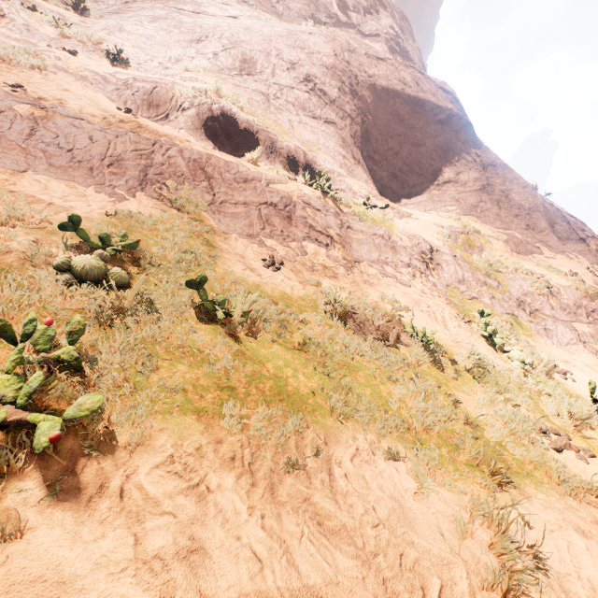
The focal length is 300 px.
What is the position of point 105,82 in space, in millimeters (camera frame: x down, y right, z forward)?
(-5997, -5375, 8289)

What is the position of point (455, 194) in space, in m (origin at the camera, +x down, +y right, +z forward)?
(-5.26, 7.90, 15.10)

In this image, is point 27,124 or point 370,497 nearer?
point 370,497

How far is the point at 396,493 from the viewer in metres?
2.17

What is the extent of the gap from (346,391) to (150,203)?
488cm

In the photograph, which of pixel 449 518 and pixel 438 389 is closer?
pixel 449 518

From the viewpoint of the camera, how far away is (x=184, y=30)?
12.7 meters

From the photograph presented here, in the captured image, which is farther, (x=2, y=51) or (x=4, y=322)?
(x=2, y=51)

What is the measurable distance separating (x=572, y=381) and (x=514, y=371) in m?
2.18

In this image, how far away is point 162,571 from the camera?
133 centimetres

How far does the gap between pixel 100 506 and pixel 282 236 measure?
5336mm

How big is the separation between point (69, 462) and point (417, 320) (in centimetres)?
565

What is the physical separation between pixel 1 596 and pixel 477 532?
2.63 m

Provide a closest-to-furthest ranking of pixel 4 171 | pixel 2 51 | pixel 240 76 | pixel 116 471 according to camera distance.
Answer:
pixel 116 471 < pixel 4 171 < pixel 2 51 < pixel 240 76

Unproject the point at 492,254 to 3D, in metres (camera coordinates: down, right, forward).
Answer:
(-1.60, 7.00, 10.79)

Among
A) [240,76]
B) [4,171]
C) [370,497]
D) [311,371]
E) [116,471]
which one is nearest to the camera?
[116,471]

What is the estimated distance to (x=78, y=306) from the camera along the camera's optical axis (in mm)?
2734

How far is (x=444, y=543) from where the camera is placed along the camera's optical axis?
1.93 metres

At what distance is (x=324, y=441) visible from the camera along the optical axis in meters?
2.35

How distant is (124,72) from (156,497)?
11.8 metres

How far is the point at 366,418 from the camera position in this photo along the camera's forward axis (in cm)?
273

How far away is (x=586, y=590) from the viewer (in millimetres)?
1946

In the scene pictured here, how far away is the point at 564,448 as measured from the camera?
3.65 metres
